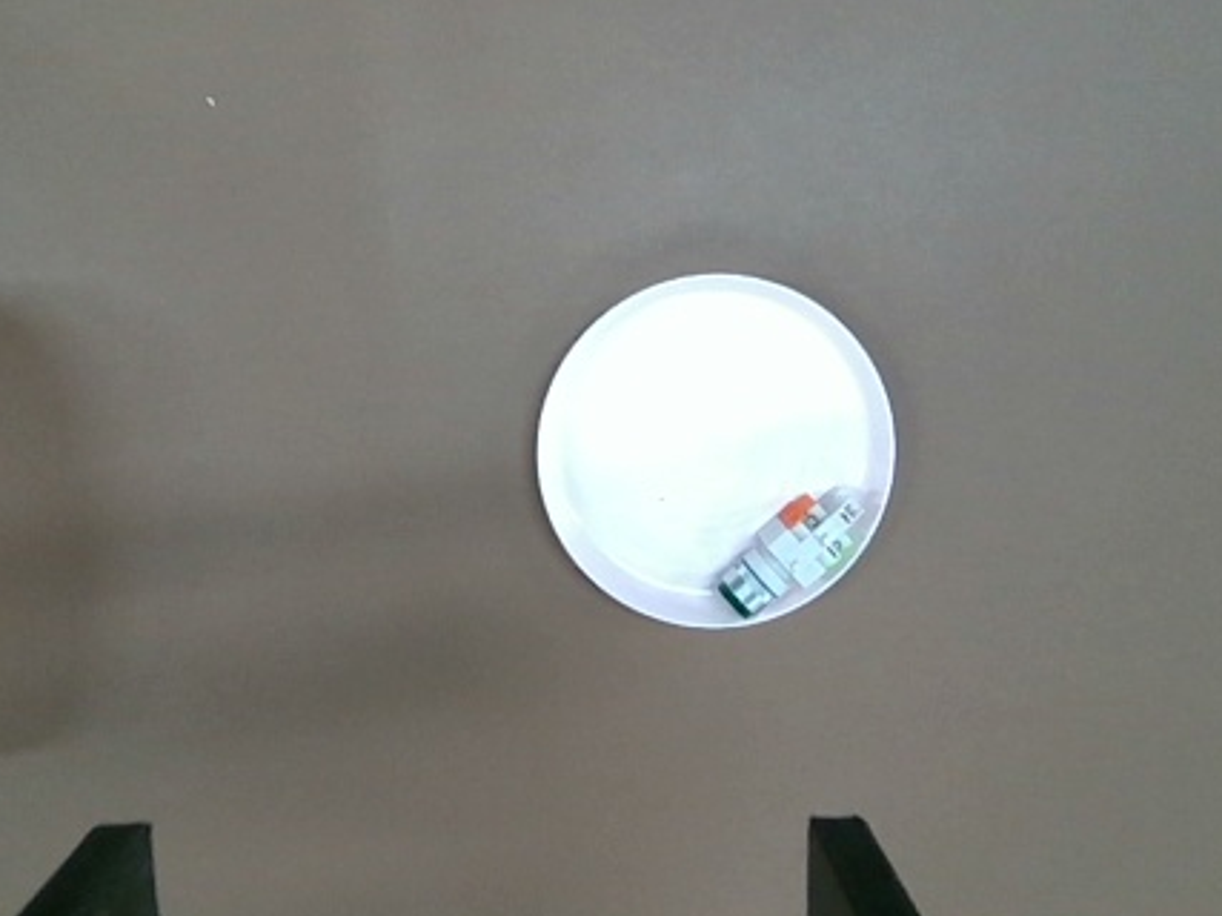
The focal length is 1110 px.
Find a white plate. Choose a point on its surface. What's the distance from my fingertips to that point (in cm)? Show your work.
Where the fingertips would meet: pixel (482, 839), depth ≈ 16.4 cm
White plate: pixel (716, 402), depth ≈ 58.6 cm
Ahead = object depth − fingertip depth = 58.6 − 16.4 = 42.2 cm
Right of the fingertips ≈ 9.6 cm
Down from the fingertips ≈ -7.8 cm
Total distance = √(ahead² + right² + down²) = √(42.2² + 9.6² + (-7.8)²) = 44.0 cm
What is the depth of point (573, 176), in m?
0.576
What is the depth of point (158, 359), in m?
0.592
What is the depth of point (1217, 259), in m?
0.572
